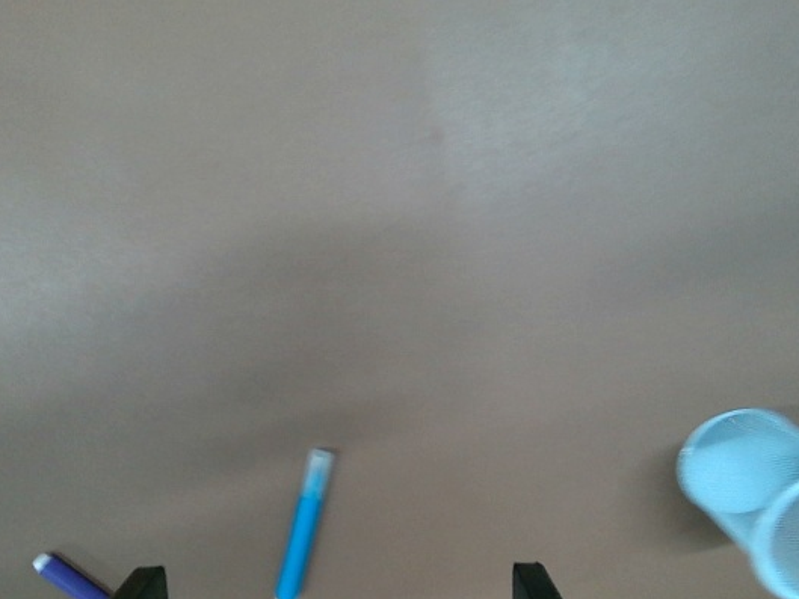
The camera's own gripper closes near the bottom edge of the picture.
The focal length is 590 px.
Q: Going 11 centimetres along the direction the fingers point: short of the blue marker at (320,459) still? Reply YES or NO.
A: YES.
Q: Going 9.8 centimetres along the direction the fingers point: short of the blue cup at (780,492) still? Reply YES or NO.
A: YES.
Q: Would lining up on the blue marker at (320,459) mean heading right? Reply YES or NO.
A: NO.
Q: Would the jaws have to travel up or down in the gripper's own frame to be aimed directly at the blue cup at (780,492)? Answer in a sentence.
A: In the end effector's frame, pointing straight at the blue cup at (780,492) requires the gripper to move down.
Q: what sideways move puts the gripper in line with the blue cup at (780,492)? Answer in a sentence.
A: Relative to the jaws, the side-to-side position of the blue cup at (780,492) is 23 centimetres right.
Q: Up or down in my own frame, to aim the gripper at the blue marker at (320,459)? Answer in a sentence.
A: In the gripper's frame, the vertical direction toward the blue marker at (320,459) is down.
